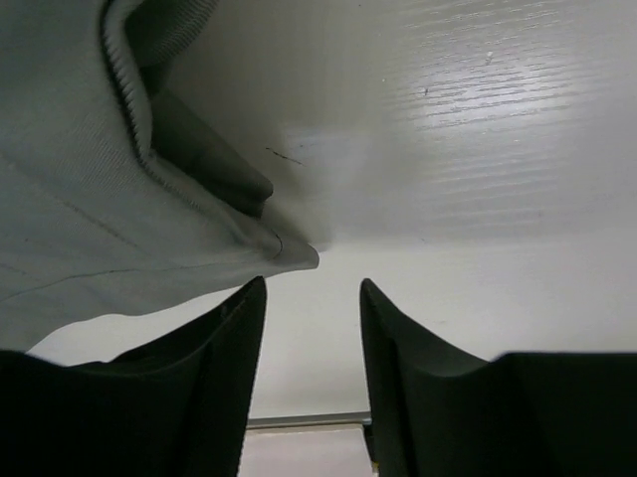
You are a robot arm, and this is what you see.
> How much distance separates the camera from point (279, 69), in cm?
13.0
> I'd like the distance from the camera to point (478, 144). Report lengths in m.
0.152
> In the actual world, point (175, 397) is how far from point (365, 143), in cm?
11.5
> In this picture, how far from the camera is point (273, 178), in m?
0.161
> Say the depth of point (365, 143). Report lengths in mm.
151
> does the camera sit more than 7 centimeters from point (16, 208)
yep
